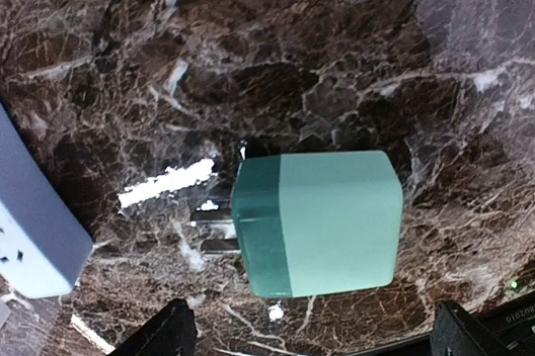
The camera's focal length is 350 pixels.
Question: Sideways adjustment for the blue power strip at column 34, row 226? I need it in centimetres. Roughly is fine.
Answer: left 10cm

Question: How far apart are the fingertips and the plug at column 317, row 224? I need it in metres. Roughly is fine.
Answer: about 0.03m

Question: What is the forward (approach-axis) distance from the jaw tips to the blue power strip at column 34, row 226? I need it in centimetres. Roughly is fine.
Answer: about 1cm

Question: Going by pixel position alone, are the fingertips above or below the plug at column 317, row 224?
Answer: below

